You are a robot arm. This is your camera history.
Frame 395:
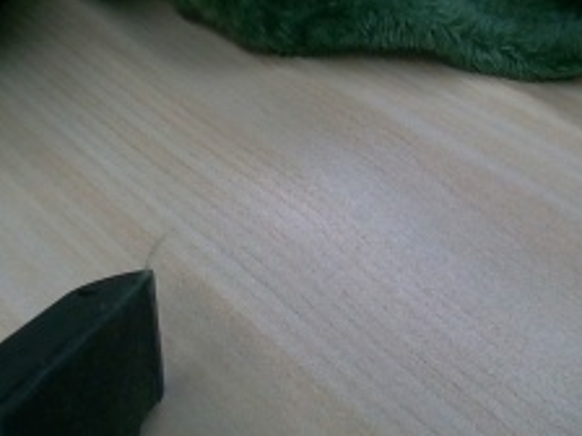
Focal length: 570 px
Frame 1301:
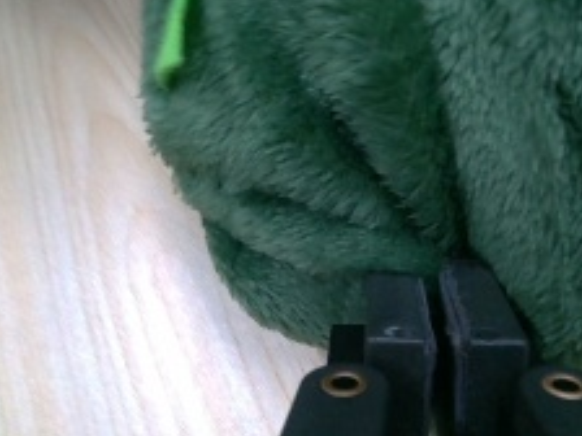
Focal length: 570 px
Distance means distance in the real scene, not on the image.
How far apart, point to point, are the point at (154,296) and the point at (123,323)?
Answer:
0.4 inches.
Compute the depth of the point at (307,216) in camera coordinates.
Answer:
4.3 inches.
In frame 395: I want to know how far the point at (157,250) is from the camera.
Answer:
4.5 inches.
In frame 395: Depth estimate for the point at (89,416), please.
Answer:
2.6 inches.
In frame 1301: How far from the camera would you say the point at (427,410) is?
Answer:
2.8 inches.
